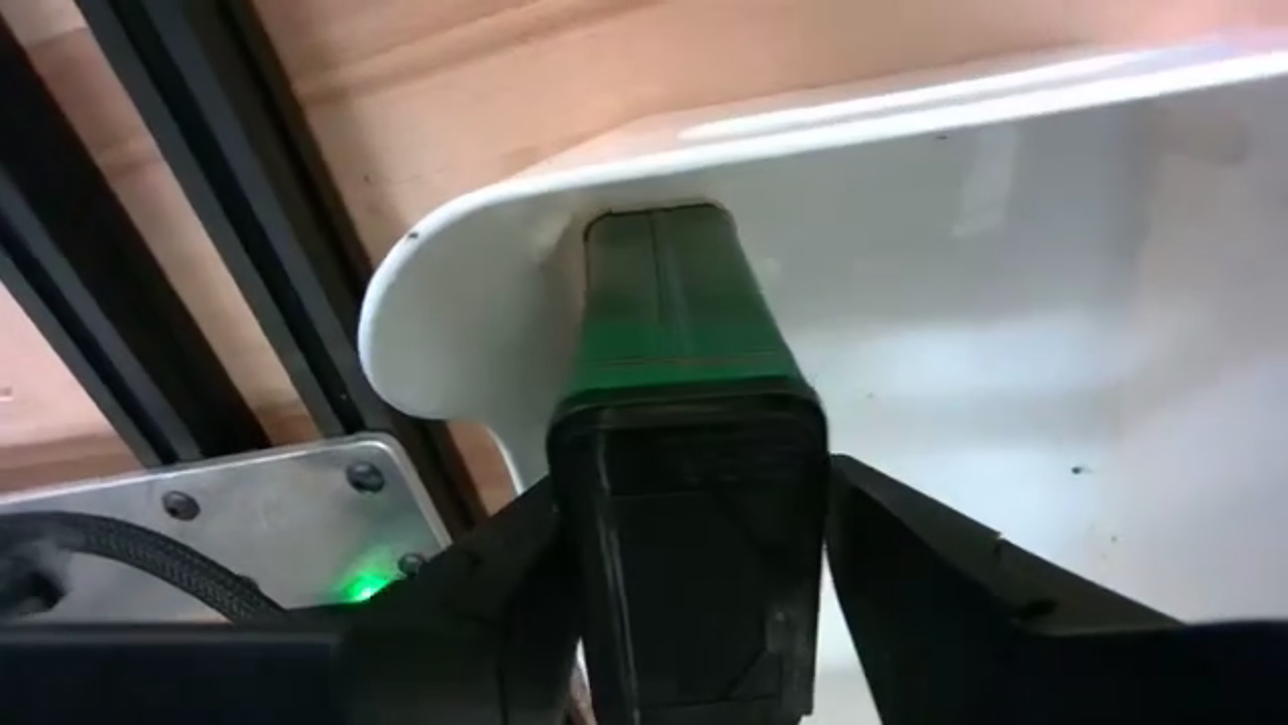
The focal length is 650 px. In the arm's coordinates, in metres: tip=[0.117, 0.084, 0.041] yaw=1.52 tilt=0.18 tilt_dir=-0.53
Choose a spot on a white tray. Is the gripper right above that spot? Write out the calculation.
White tray: pixel (1013, 218)
Going straight down, the gripper lands at: (709, 482)
Gap right in the image ≈ 0.062 m
Gap up in the image ≈ 0.031 m
Image right, in the arm's axes = (cos(yaw), sin(yaw)) = (cos(1.52), sin(1.52)) = (0.051, 0.999)
Image up, in the arm's axes = (-sin(yaw), cos(yaw)) = (-0.999, 0.051)
Move = gap right × image right + gap up × image up = 0.062 × (0.051, 0.999) + 0.031 × (-0.999, 0.051) = (-0.028, 0.064) m
Goal = tip + move = (0.117, 0.084) + (-0.028, 0.064) = (0.089, 0.148) m
Length of the move = √((-0.028)² + 0.064²) = 0.070 m
Lined up (within 0.02 m)? 0.070 ≥ 0.02, so no
